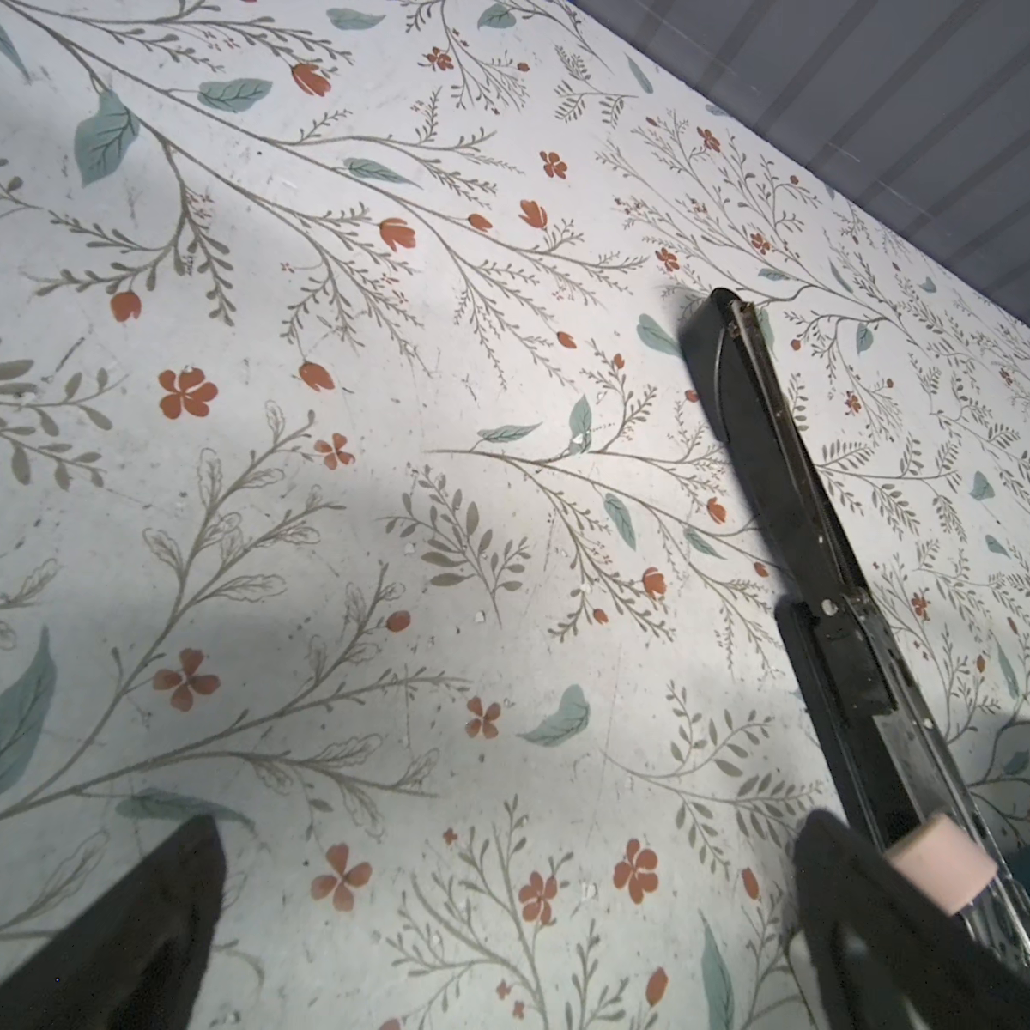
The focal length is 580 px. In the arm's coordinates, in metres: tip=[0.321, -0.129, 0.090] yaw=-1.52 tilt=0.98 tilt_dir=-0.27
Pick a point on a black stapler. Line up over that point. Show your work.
Black stapler: at (834, 625)
Where the gripper would land: (381, 834)
Error right in the image: about 0.177 m
Error up in the image: about 0.069 m
Image right, in the arm's axes = (cos(yaw), sin(yaw)) = (cos(-1.52), sin(-1.52)) = (0.051, -0.999)
Image up, in the arm's axes = (-sin(yaw), cos(yaw)) = (0.999, 0.051)
Move = error right * image right + error up * image up = 0.177 * (0.051, -0.999) + 0.069 * (0.999, 0.051) = (0.078, -0.173) m
Goal = tip + move = (0.321, -0.129) + (0.078, -0.173) = (0.399, -0.302) m
Length of the move = sqrt(0.078^2 + (-0.173)^2) = 0.190 m
Already lined up (within 0.02 m)? 0.190 >= 0.02, so no
